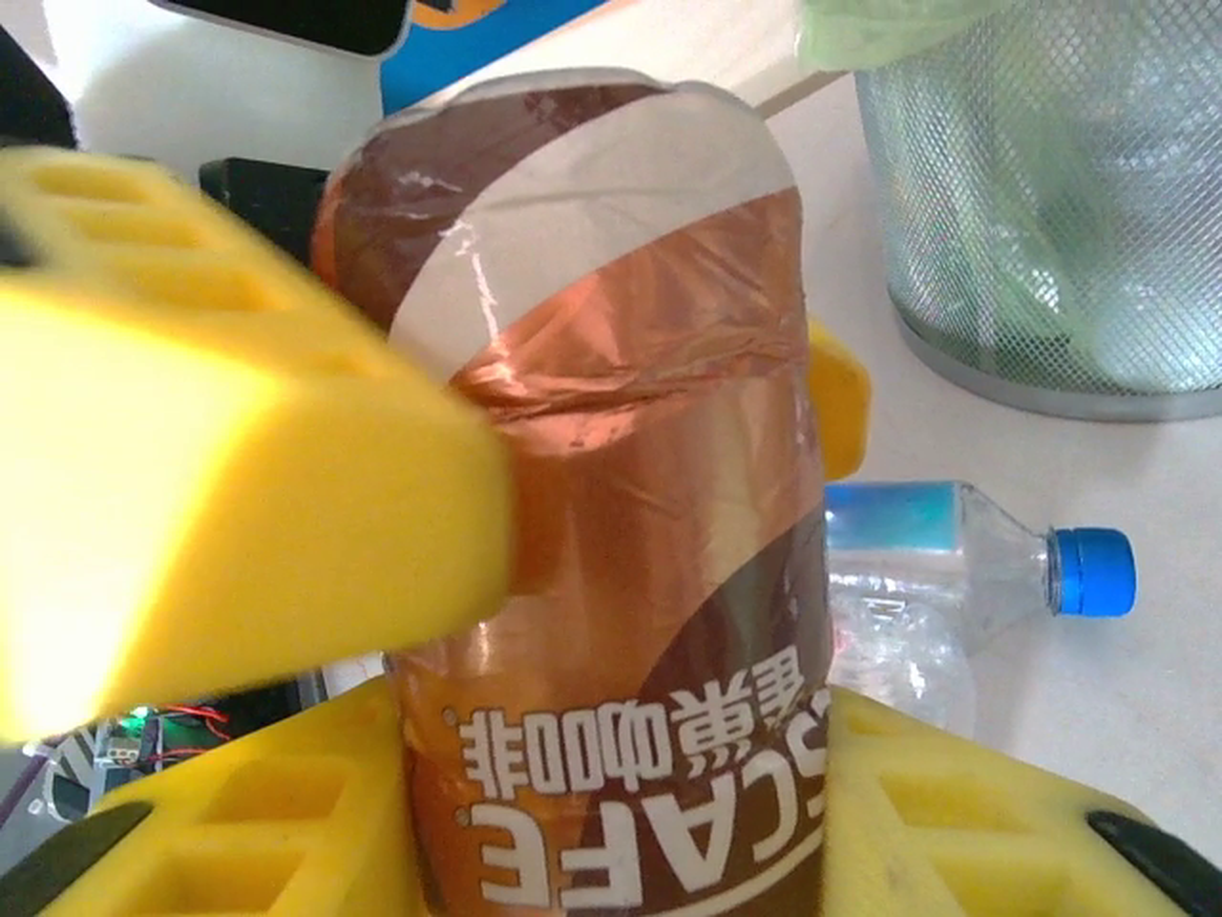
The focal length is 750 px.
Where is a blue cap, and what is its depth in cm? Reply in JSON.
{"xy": [1096, 554], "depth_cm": 24.7}
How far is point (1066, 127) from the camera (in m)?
0.25
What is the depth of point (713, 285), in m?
0.07
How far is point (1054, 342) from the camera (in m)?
0.32
